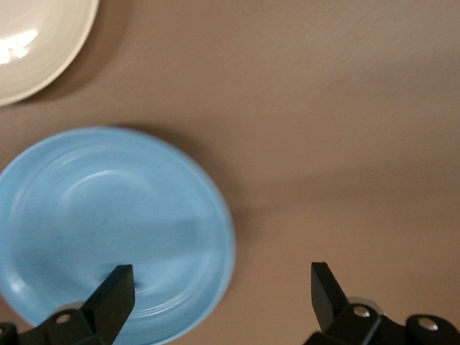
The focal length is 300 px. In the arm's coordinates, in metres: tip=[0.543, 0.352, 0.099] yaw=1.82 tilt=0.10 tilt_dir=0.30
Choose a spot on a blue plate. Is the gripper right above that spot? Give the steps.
Blue plate: at (109, 220)
Where the gripper would land: (227, 213)
Gap right in the picture ~ -0.102 m
Gap up in the picture ~ -0.012 m
Picture right, in the arm's axes = (cos(yaw), sin(yaw)) = (cos(1.82), sin(1.82)) = (-0.247, 0.969)
Picture up, in the arm's axes = (-sin(yaw), cos(yaw)) = (-0.969, -0.247)
Move = gap right * picture right + gap up * picture up = -0.102 * (-0.247, 0.969) + (-0.012) * (-0.969, -0.247) = (0.037, -0.096) m
Goal = tip + move = (0.543, 0.352) + (0.037, -0.096) = (0.580, 0.256) m
Length of the move = sqrt(0.037**2 + (-0.096)**2) = 0.103 m
Lined up (within 0.02 m)? 0.103 >= 0.02, so no
